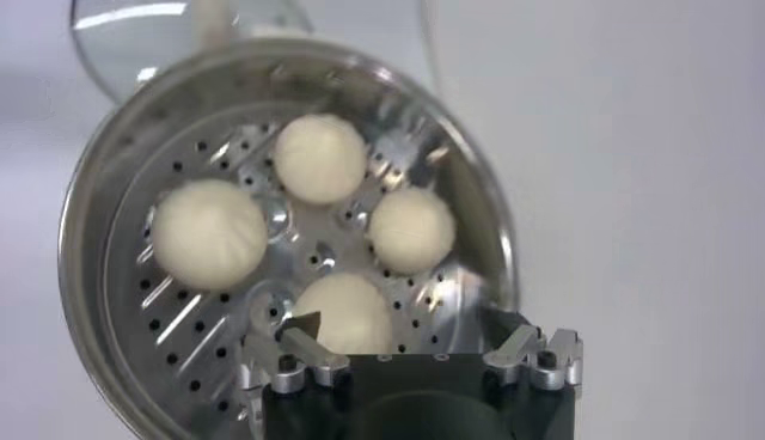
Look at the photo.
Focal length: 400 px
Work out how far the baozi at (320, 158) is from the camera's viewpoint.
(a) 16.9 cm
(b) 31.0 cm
(b) 31.0 cm
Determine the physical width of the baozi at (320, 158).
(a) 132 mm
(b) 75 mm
(b) 75 mm
